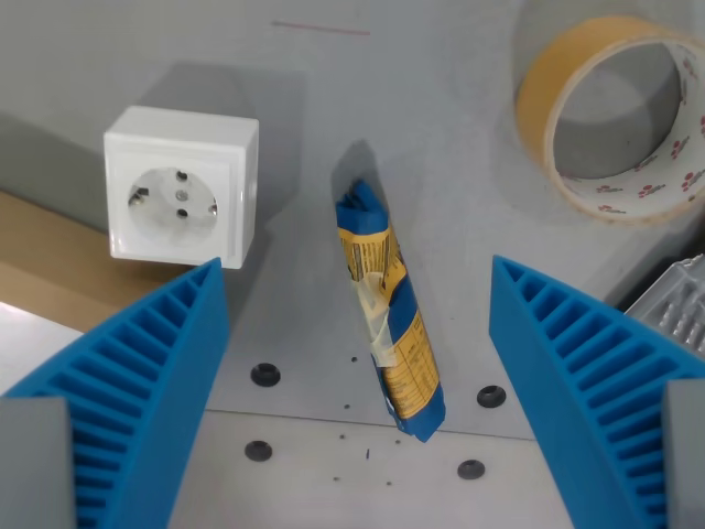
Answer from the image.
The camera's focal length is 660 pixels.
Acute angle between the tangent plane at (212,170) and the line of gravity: 88°
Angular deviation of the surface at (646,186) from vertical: 1°
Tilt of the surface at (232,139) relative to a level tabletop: 88°
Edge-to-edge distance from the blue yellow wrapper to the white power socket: 3.9 cm
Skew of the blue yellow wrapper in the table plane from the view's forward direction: 14°
